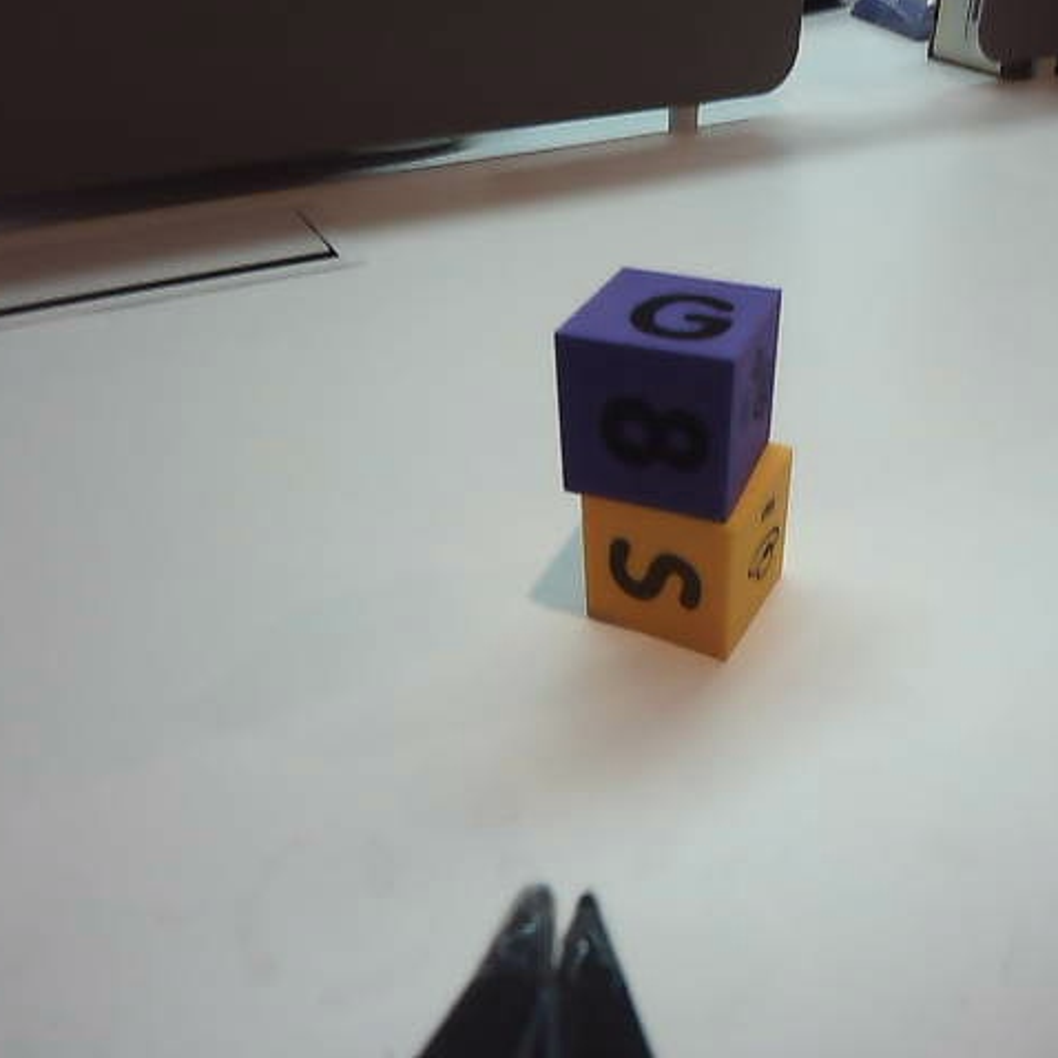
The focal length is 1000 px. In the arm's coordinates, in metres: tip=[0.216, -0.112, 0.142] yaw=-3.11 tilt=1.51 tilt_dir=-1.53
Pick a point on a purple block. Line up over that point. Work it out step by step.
Purple block: pixel (665, 390)
Where the gripper would land: below the picture
Error right in the picture ≈ 0.007 m
Error up in the picture ≈ 0.188 m
Picture right, in the arm's axes = (cos(yaw), sin(yaw)) = (cos(-3.11), sin(-3.11)) = (-1.000, -0.032)
Picture up, in the arm's axes = (-sin(yaw), cos(yaw)) = (0.032, -1.000)
Move = error right × picture right + error up × picture up = 0.007 × (-1.000, -0.032) + 0.188 × (0.032, -1.000) = (-0.001, -0.188) m
New position = tip + move = (0.216, -0.112) + (-0.001, -0.188) = (0.215, -0.300) m
Distance to move = √((-0.001)² + (-0.188)²) = 0.188 m
Lined up before moving (within 0.02 m)? 0.188 ≥ 0.02, so no
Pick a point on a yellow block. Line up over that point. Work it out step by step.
Yellow block: pixel (689, 554)
Where the gripper would land: below the picture
Error right in the picture ≈ 0.013 m
Error up in the picture ≈ 0.188 m
Picture right, in the arm's axes = (cos(yaw), sin(yaw)) = (cos(-3.11), sin(-3.11)) = (-1.000, -0.032)
Picture up, in the arm's axes = (-sin(yaw), cos(yaw)) = (0.032, -1.000)
Move = error right × picture right + error up × picture up = 0.013 × (-1.000, -0.032) + 0.188 × (0.032, -1.000) = (-0.007, -0.188) m
New position = tip + move = (0.216, -0.112) + (-0.007, -0.188) = (0.209, -0.300) m
Distance to move = √((-0.007)² + (-0.188)²) = 0.188 m
Lined up before moving (within 0.02 m)? 0.188 ≥ 0.02, so no
